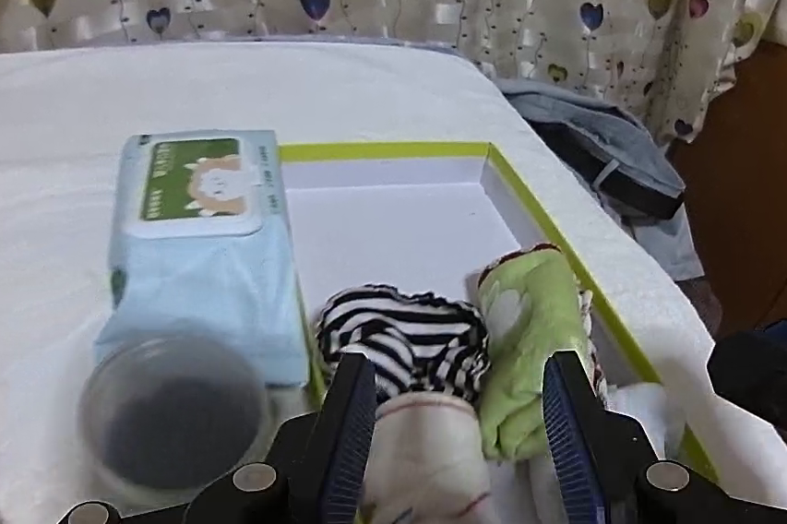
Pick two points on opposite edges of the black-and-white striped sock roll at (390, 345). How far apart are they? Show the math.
Actual size ≈ 7.3 cm
Opposite edges: (317, 343), (488, 348)
Size in pixels = √((488 - 317)² + (348 - 343)²) = 171 px
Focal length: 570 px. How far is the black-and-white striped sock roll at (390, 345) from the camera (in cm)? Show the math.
Distance = focal length × actual size / size in pixels = 570 × 7.3 / 171 = 24.3 cm
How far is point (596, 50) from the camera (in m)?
0.910
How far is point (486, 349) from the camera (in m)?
0.246
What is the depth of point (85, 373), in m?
0.222
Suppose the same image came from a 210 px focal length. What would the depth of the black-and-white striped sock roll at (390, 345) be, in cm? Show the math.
Distance = focal length × actual size / size in pixels = 210 × 7.3 / 171 = 9.0 cm
